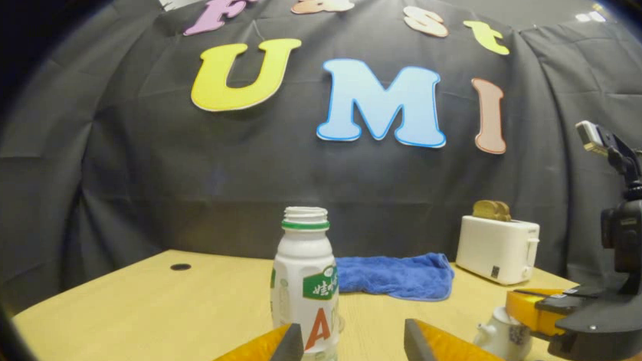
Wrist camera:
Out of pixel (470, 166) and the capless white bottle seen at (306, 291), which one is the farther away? Pixel (470, 166).
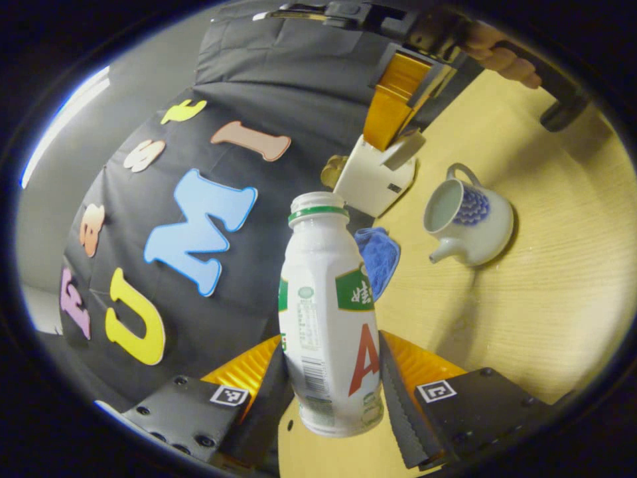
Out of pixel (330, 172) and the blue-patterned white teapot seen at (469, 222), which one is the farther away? Pixel (330, 172).
